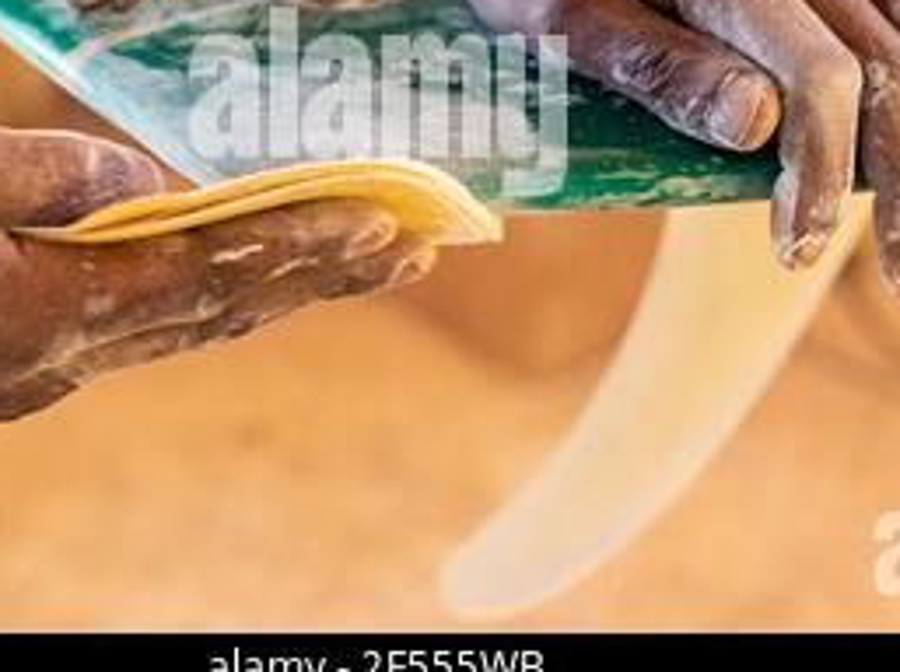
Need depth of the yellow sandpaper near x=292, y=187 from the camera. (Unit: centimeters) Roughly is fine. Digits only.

98

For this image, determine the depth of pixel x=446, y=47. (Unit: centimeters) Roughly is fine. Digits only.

114

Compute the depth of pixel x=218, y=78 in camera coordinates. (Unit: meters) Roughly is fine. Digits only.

1.13

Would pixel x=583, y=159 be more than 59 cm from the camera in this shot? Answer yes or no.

yes

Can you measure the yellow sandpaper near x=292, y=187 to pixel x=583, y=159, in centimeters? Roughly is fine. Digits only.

12

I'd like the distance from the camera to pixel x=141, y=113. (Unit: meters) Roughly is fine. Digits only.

1.12

